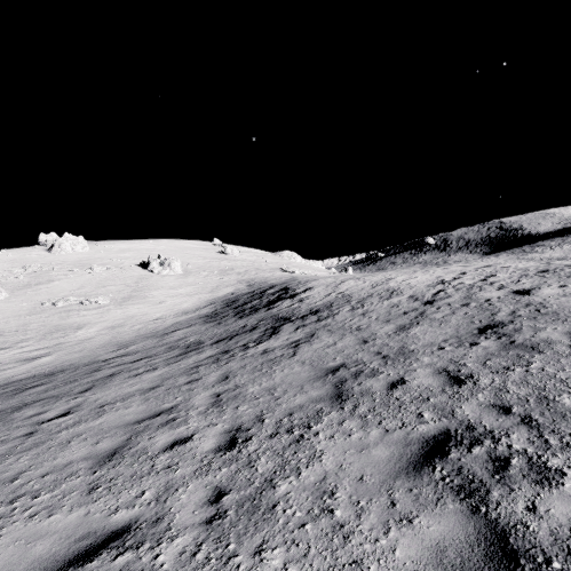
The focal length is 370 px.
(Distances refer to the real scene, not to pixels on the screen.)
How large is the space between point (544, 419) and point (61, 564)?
5918 mm

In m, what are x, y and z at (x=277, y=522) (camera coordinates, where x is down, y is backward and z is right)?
(2.48, -4.10, -0.10)

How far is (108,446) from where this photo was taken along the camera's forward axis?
6.86m

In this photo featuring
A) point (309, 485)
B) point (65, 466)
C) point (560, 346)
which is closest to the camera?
point (309, 485)

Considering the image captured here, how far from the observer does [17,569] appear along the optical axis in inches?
158

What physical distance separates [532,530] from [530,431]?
5.74 feet

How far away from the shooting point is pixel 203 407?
814 centimetres

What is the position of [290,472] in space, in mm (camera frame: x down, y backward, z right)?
(2410, -5000, 46)

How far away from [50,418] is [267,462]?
22.7 ft

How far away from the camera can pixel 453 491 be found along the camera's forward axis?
4.06 metres

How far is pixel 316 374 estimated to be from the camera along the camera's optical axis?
8.88m

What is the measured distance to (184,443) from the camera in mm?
6476

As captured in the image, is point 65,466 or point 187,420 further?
point 187,420

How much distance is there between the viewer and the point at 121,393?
34.6 ft

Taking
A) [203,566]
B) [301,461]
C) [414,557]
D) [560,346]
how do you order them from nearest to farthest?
[414,557] < [203,566] < [301,461] < [560,346]

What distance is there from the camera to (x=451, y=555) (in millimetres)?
3304

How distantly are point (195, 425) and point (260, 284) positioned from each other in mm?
38636

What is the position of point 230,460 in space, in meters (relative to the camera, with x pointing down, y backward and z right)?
(2.57, -5.62, -0.83)

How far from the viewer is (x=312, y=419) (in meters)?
6.46

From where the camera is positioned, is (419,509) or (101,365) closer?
(419,509)

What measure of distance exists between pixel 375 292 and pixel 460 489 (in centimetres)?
1665

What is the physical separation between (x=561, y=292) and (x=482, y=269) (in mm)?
10155

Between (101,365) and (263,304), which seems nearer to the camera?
(101,365)
